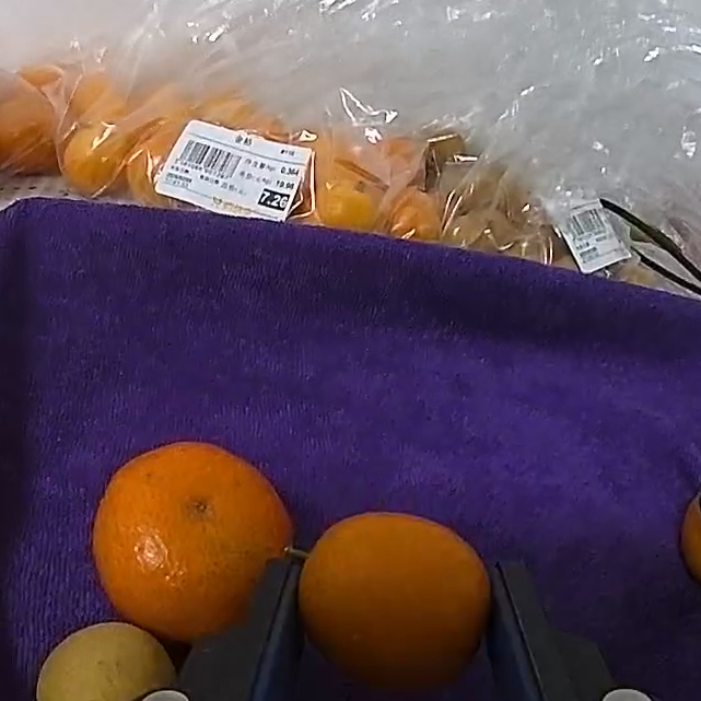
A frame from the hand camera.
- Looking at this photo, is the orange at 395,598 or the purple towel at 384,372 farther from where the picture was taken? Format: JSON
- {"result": "purple towel"}
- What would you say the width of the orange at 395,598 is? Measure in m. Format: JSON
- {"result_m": 0.032}
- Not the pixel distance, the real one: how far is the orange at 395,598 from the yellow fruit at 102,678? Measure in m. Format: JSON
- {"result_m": 0.052}
